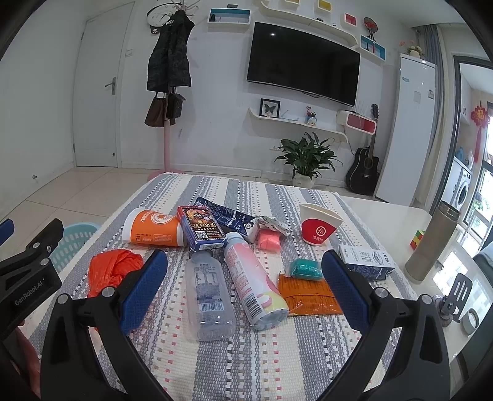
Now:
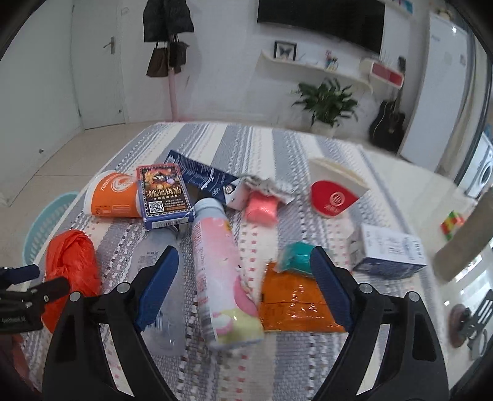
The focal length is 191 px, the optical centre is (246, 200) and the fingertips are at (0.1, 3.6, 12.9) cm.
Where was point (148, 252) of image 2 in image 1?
[200, 264]
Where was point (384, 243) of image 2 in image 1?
[358, 255]
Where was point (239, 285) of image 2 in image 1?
[269, 281]
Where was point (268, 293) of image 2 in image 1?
[282, 291]
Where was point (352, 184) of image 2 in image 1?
[331, 219]
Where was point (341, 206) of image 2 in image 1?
[324, 236]
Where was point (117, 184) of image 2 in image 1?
[157, 218]
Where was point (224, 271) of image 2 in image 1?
[257, 273]
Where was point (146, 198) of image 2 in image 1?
[193, 228]
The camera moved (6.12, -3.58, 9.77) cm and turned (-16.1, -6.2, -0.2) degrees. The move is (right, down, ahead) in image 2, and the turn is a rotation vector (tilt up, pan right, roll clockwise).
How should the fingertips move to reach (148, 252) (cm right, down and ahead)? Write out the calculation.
Match in image 1: (200, 264)
Lens distortion: too large to triangulate
Depth by eye ≈ 16.4 cm
Right of the camera ≈ -9.6 cm
Down from the camera ≈ 5.1 cm
Offset = (right, down, depth) - fingertips = (-9.6, 5.1, 16.4) - (0.1, 3.6, 12.9) = (-9.7, 1.5, 3.5) cm
If I closed now, would that point be between the fingertips? no
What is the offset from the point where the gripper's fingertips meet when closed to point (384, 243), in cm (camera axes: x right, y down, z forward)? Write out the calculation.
Match in image 1: (358, 255)
Lens distortion: too large to triangulate
Depth by eye ≈ 19.2 cm
Right of the camera ≈ 17.7 cm
Down from the camera ≈ 5.5 cm
Offset = (right, down, depth) - fingertips = (17.7, 5.5, 19.2) - (0.1, 3.6, 12.9) = (17.6, 1.9, 6.3) cm
If I closed now, would that point be between the fingertips? no
